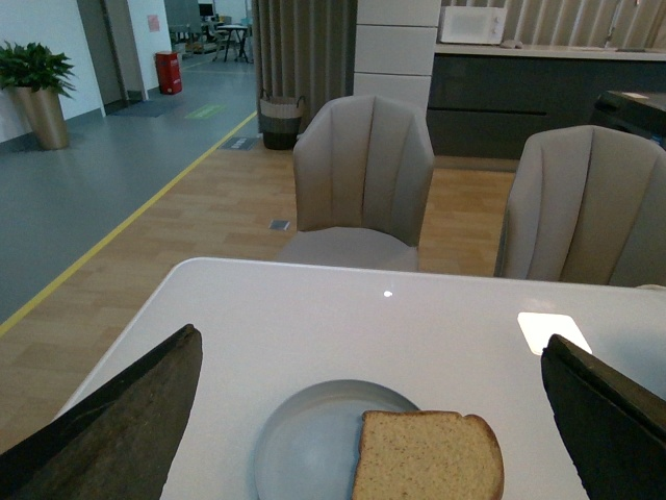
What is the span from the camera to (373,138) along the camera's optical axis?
1.21 m

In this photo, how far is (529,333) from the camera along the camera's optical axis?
64.9cm

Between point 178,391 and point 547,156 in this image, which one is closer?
point 178,391

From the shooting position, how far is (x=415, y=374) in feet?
1.85

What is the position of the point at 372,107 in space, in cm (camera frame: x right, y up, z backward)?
(11.3, 42.4, -118.9)

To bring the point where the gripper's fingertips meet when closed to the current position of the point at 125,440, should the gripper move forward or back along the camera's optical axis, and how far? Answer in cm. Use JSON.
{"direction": "back", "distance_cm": 3.2}

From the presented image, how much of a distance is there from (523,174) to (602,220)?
0.24 m

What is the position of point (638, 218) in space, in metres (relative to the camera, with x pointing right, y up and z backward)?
(0.767, 0.094, -1.032)

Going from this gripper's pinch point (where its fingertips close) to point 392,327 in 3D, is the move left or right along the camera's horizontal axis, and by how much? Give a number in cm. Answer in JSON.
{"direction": "right", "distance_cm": 8.6}

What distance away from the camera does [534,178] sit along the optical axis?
3.433ft

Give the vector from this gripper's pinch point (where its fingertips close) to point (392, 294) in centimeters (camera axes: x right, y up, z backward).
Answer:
(9.8, -4.7, -64.1)

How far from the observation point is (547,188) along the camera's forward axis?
1.06 metres

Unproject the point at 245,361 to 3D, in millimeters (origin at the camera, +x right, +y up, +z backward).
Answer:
(-124, -150, -586)

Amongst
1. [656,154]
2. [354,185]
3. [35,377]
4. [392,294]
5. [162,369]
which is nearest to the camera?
[162,369]

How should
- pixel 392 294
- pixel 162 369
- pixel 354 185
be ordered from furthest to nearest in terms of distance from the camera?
pixel 354 185 > pixel 392 294 > pixel 162 369

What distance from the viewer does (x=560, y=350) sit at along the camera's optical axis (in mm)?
93

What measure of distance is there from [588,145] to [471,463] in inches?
36.34

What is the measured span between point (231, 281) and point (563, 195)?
2.811 ft

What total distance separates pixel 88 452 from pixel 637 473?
0.300ft

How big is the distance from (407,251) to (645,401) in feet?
4.19

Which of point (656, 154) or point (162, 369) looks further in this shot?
point (656, 154)

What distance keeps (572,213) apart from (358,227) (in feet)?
2.14

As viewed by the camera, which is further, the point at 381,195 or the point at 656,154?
the point at 381,195

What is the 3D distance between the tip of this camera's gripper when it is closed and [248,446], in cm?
42.6

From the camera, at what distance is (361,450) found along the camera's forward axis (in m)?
0.45

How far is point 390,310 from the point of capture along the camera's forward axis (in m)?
0.70

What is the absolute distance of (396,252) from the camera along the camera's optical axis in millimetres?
1330
